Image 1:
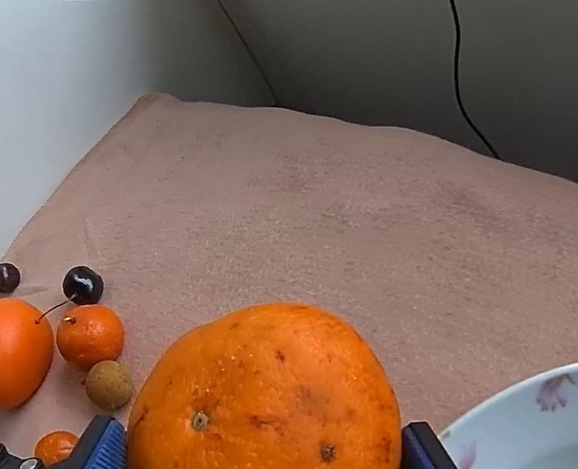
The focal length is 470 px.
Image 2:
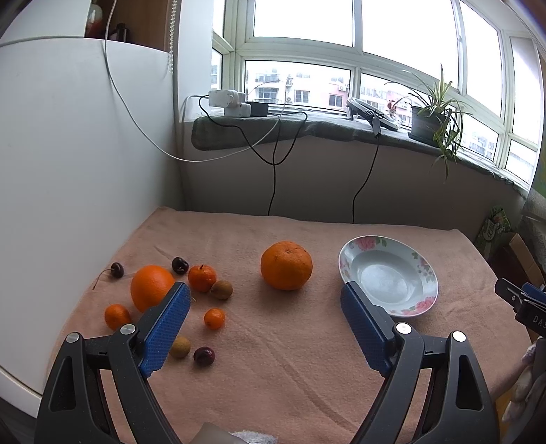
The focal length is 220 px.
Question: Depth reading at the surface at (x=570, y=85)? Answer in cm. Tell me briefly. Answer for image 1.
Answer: About 28.9 centimeters from the camera.

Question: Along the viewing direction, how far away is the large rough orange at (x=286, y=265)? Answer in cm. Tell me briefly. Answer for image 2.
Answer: Approximately 27.5 centimeters.

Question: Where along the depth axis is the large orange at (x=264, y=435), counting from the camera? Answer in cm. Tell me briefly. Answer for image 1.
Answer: About 8.9 centimeters.

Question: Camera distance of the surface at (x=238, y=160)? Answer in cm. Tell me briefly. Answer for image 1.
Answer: I'd say 31.8 centimeters.

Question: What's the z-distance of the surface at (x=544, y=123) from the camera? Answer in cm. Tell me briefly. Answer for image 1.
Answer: The camera is 33.4 centimeters from the surface at (x=544, y=123).

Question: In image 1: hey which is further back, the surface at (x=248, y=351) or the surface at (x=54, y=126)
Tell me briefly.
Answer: The farther one is the surface at (x=54, y=126).

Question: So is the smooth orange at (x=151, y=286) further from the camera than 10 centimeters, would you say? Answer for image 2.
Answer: Yes.

